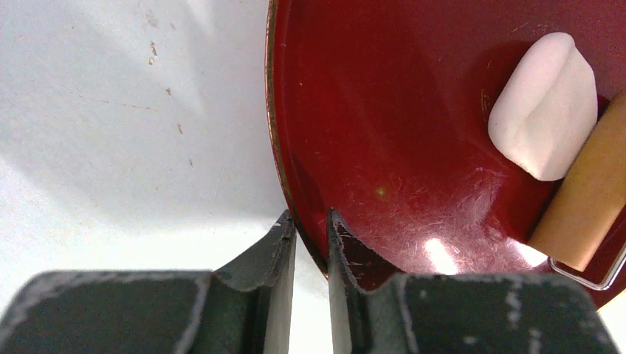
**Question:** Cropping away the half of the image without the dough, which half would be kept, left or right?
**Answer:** right

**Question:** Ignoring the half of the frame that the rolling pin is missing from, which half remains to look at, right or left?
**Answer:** right

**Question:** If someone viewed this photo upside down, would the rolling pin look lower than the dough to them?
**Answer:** no

